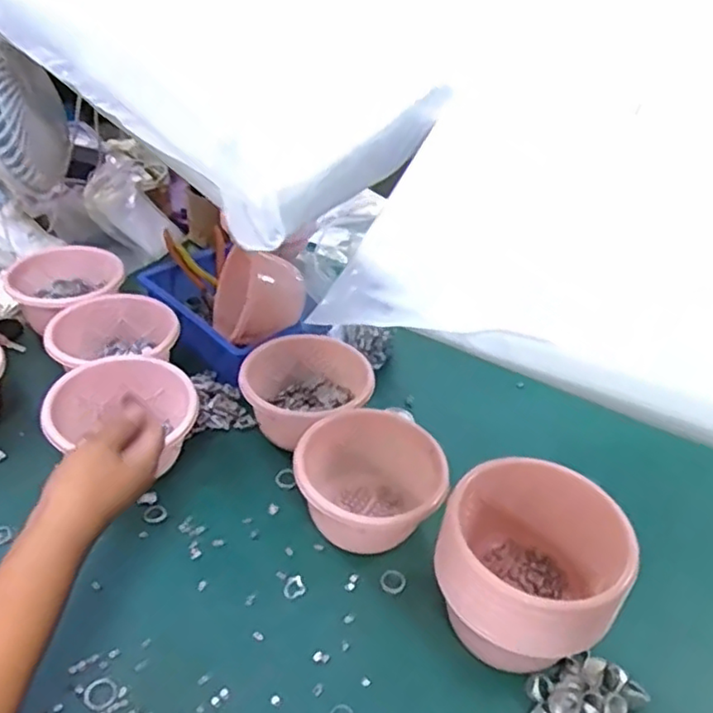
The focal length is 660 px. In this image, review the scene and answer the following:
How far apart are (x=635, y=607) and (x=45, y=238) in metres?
0.966

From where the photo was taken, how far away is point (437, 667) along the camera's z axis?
1.883 ft

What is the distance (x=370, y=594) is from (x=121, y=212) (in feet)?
2.497

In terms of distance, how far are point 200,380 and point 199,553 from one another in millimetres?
231

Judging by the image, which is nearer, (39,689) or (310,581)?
(39,689)

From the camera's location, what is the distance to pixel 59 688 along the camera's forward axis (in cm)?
53.2

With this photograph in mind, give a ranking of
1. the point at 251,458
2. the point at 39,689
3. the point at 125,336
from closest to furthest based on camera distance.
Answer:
the point at 39,689, the point at 251,458, the point at 125,336

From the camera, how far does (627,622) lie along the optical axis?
65.8cm

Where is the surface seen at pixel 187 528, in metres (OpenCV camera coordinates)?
(-0.172, 0.176, 0.671)

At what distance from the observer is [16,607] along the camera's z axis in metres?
0.414

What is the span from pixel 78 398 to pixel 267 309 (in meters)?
0.252

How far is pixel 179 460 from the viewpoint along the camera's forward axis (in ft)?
2.394

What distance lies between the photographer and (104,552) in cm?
64.6

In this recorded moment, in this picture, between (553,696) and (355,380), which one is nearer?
(553,696)

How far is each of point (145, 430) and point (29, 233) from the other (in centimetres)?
64.2

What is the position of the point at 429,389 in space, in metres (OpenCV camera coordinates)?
(0.102, 0.045, 0.916)

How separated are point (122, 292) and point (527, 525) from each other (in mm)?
585

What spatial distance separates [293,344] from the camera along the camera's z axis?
2.661 feet

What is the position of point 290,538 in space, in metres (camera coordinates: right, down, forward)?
(-0.067, 0.187, 0.674)

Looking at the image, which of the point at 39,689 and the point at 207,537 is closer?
the point at 39,689

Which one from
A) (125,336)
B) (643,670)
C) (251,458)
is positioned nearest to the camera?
(643,670)

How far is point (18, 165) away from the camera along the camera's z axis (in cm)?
88.8

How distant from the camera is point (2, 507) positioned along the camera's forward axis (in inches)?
25.60
